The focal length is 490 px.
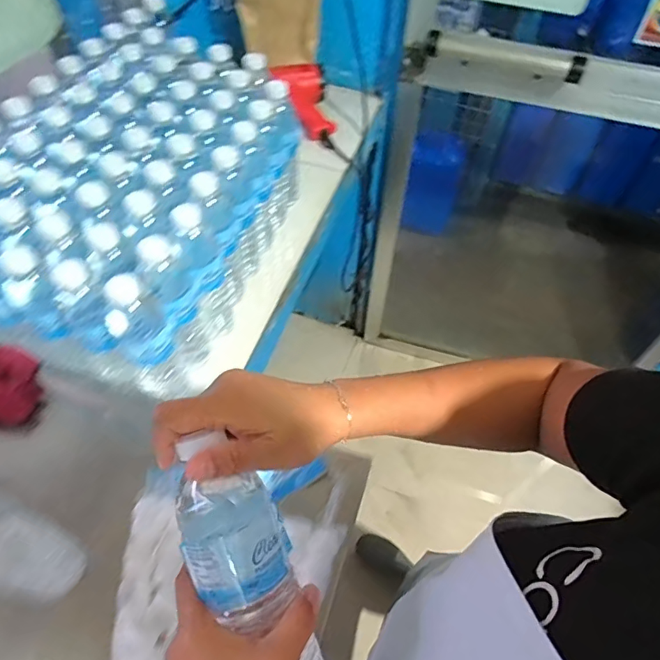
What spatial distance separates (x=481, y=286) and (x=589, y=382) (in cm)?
179.2

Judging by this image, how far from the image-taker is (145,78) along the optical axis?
795 millimetres

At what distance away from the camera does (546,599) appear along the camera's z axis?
0.246 m

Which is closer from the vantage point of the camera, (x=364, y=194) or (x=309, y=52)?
(x=309, y=52)

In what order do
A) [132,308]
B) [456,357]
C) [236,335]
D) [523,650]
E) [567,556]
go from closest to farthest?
[523,650] < [567,556] < [132,308] < [236,335] < [456,357]

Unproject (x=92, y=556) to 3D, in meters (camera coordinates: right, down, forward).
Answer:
(-0.273, 0.262, 0.551)

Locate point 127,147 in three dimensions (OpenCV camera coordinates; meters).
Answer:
(-0.285, -0.256, 0.724)

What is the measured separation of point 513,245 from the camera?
6.832 feet

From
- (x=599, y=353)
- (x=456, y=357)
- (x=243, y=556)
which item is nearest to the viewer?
(x=243, y=556)

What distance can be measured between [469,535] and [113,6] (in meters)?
1.484

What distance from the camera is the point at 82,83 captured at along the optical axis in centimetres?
79.1

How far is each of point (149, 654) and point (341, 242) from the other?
1204 millimetres

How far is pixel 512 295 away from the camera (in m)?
2.081

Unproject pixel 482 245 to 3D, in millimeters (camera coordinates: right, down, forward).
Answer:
(639, -347, 2075)

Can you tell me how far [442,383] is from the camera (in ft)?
1.252

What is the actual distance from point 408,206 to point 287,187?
1.156 metres

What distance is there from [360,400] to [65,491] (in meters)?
0.405

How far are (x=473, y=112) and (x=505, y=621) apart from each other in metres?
2.046

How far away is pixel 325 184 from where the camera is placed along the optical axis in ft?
3.154

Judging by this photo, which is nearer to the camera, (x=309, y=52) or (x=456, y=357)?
(x=309, y=52)

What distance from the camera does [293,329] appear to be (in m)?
1.784

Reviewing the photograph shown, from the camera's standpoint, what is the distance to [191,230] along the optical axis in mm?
600

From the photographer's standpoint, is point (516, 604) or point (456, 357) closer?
point (516, 604)
